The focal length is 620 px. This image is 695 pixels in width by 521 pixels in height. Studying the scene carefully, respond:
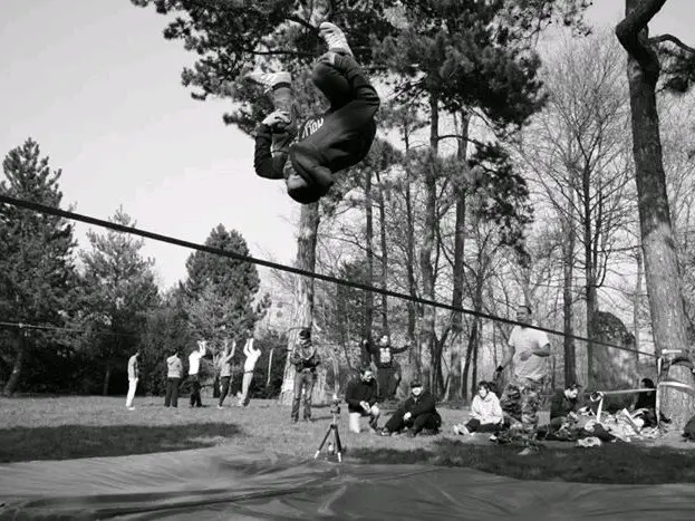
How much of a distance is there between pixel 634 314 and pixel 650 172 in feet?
47.6

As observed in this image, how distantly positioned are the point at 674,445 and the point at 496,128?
352 inches

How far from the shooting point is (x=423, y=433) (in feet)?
26.6

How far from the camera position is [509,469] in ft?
17.8

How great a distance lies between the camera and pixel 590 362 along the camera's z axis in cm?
1890

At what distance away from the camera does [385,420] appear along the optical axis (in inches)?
386

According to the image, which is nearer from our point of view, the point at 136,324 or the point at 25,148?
the point at 25,148

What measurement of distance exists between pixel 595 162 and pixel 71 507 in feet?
62.0

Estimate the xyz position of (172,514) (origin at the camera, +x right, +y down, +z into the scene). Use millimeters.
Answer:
(-909, 1321, 3225)

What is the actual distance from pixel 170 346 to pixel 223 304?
8.47 meters

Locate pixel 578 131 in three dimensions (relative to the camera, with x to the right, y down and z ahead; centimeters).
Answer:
(715, -401, 1900)

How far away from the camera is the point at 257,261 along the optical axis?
3733 millimetres

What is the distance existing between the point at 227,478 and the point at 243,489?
2.15 feet

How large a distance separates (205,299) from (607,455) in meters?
27.9

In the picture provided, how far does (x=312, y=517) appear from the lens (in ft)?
10.9

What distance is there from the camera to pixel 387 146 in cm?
1393

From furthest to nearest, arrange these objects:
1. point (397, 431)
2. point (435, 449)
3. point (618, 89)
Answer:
1. point (618, 89)
2. point (397, 431)
3. point (435, 449)

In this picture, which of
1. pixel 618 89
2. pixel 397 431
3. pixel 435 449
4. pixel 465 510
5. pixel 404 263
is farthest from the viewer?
pixel 404 263

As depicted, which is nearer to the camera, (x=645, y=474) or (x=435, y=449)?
(x=645, y=474)

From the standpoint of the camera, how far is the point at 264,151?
4354mm

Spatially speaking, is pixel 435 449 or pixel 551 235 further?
pixel 551 235

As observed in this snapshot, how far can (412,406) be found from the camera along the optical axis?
8182 millimetres

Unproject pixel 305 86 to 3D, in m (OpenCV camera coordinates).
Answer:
(-0.73, -2.98, 10.61)
